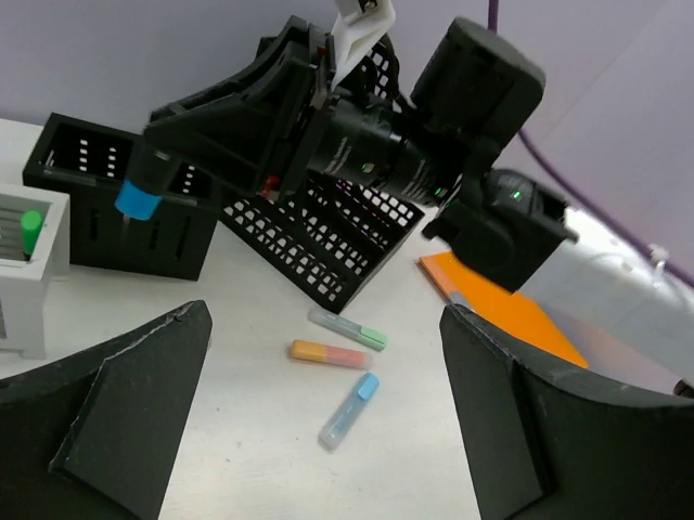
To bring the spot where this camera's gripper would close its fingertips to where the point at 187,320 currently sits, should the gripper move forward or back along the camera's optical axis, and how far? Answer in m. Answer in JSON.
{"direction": "back", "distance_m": 0.020}

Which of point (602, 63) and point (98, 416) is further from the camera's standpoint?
point (602, 63)

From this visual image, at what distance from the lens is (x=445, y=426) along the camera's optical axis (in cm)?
57.8

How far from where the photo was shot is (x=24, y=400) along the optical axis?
65mm

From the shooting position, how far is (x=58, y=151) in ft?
1.564

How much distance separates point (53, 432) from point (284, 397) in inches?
17.98

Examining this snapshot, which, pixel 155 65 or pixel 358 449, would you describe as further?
pixel 155 65

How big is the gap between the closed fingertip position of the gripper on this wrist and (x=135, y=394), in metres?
0.068

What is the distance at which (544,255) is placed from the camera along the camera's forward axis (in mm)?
271

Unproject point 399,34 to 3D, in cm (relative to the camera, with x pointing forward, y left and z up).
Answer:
(67.8, -9.7, 36.9)

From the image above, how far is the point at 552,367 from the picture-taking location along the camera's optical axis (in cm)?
8.7

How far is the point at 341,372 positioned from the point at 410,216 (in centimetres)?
26.0

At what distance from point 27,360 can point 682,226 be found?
3.134 ft

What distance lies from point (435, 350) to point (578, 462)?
0.622 meters

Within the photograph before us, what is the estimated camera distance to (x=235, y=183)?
0.283 metres

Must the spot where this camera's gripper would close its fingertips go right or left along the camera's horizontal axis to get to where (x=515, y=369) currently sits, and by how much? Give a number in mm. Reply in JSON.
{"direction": "right", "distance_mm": 42}

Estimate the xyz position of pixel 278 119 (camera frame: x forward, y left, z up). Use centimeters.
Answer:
(24.3, 3.5, 8.3)

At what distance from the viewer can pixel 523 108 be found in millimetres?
245

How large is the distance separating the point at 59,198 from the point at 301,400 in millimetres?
336

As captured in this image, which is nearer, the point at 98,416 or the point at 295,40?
the point at 98,416

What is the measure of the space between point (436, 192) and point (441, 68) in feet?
0.263

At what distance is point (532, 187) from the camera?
30.0 cm

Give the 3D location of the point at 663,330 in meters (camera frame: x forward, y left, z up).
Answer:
(0.277, -0.214, -0.044)

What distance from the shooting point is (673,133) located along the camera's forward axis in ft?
2.412

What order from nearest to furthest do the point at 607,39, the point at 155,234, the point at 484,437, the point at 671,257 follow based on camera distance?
the point at 484,437
the point at 155,234
the point at 671,257
the point at 607,39

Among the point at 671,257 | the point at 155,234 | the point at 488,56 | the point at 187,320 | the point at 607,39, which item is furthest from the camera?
the point at 607,39

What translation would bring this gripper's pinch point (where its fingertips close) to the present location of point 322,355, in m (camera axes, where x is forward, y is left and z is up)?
(0.401, 0.016, -0.102)
